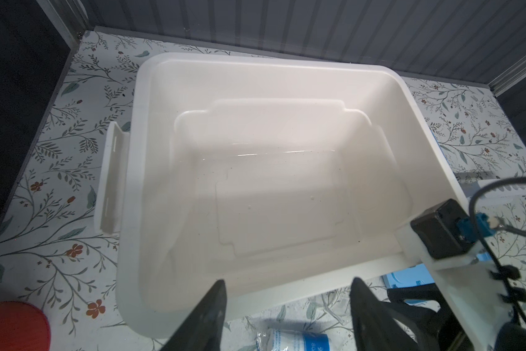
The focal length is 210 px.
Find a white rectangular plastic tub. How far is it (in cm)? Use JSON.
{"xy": [286, 160], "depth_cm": 39.5}
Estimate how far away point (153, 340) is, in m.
0.254
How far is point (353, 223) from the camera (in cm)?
37.7
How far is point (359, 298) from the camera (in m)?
0.083
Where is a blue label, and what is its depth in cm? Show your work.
Location: (315, 341)
Opposite edges: (304, 344), (328, 344)
Apparent size = 328 − 304 = 24 px
Physical size ≈ 3.2 cm
Distance = focal length × physical size ÷ apparent size = 210 × 3.2 ÷ 24 = 28.0 cm
